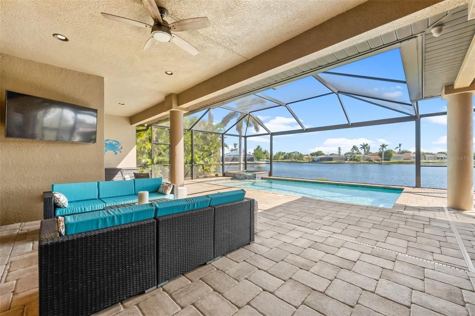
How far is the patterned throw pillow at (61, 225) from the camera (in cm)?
146.1
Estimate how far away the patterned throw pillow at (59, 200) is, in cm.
304.5
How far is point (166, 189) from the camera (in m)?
4.246
